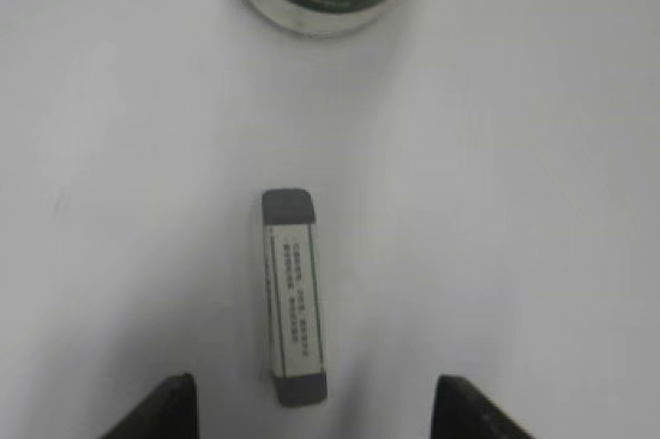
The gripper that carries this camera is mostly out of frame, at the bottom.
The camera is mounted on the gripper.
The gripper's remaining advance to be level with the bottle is 83 millimetres.
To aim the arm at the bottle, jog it 1 millimetre to the right and 78 millimetres up.
